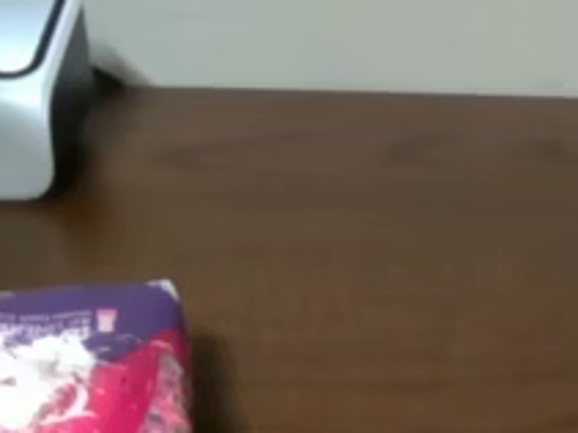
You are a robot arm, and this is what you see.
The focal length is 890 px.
From the lens, the point at (223, 4) is about 59.7 cm away.
The z-distance from the camera to the point at (467, 15) is 58.0 cm.
Measured from the camera, the point at (110, 105) is 61.1 cm away.
The camera sees the point at (373, 141) at a depth of 55.1 cm.
The point at (478, 64) and the point at (505, 209) sit about 15.7 cm from each other.
Taking depth into account, the point at (368, 415) and the point at (110, 105) are 34.0 cm apart.
Looking through the camera, the point at (368, 415) is about 34.5 cm away.
When the point at (478, 64) and the point at (505, 209) are compared by camera distance, the farther is the point at (478, 64).
